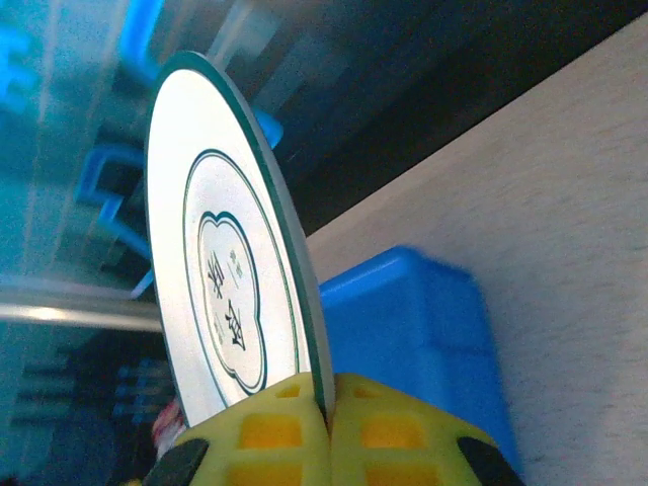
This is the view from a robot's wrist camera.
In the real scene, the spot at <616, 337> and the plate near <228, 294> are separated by 9.7 in, point to point.
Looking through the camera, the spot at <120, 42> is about 11.3 in away.
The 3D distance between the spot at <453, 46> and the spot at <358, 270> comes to 7.4 in.
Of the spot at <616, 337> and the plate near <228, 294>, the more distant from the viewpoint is the spot at <616, 337>.
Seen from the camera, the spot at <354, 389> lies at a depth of 3.2 in.
